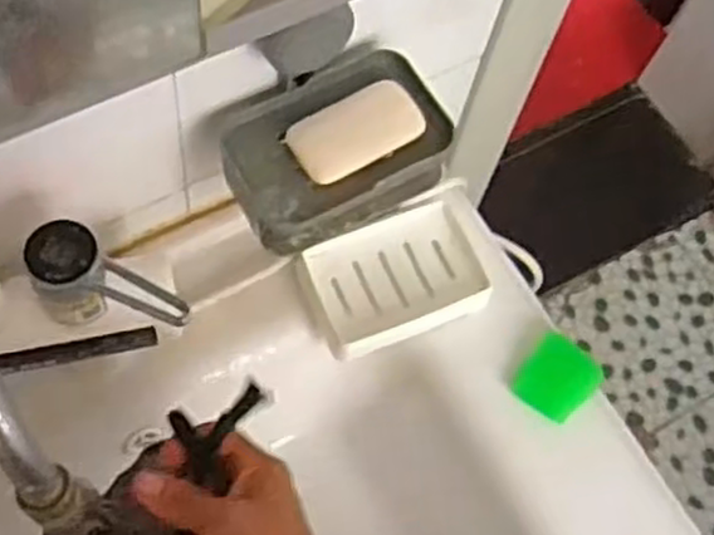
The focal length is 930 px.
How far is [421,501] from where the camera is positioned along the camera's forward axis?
69.6 cm

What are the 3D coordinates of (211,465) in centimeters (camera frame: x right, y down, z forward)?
(-8.2, 11.1, 52.1)

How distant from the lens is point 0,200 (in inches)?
21.64

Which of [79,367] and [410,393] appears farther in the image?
[410,393]

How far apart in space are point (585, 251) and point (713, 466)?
47.0cm

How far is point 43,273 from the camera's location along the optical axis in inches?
19.55

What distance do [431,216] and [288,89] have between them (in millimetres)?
163

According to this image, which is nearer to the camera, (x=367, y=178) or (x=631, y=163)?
(x=367, y=178)

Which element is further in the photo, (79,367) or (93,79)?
(79,367)

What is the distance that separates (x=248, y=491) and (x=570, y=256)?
4.469 ft

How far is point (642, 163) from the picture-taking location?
1.733 meters

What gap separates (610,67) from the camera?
1.851 m

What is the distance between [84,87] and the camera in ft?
0.924

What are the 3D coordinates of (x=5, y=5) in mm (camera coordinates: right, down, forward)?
(-90, -67, 238)

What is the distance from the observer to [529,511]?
2.118ft

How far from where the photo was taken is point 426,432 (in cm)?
69.2

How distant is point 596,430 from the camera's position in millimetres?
649

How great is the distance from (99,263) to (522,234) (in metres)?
1.345

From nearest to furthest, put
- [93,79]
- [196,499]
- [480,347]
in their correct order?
[93,79], [196,499], [480,347]

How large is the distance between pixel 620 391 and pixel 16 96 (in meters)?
1.391

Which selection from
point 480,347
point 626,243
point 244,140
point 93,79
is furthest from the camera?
point 626,243

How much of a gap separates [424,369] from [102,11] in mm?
469

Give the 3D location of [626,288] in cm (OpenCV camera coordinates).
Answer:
(47.6, 3.7, 164.1)
